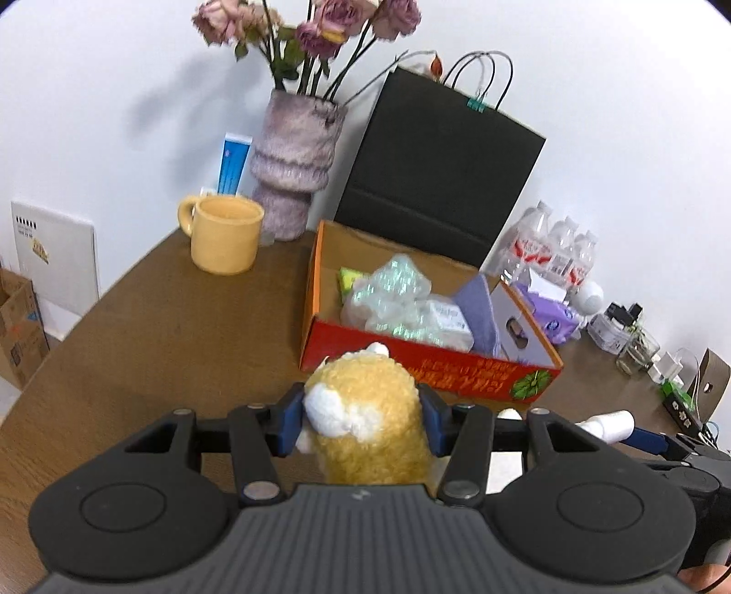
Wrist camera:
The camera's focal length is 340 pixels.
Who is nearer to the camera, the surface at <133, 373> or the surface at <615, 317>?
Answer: surface at <133, 373>
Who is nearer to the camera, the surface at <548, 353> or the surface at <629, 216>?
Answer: surface at <548, 353>
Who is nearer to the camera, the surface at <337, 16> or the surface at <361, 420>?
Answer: surface at <361, 420>
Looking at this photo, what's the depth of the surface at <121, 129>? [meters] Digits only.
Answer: 0.520
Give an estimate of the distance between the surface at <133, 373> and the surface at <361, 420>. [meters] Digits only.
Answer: 0.251
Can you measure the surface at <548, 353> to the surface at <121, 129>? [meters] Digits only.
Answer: 0.897
